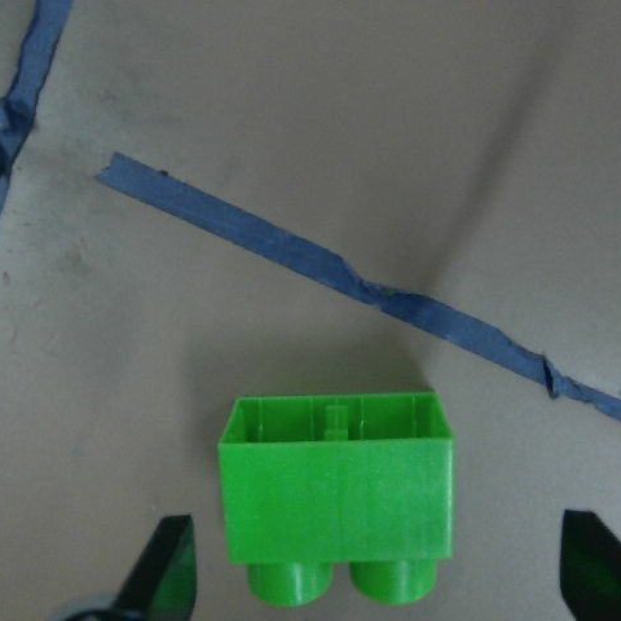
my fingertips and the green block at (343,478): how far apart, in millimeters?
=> 15 millimeters
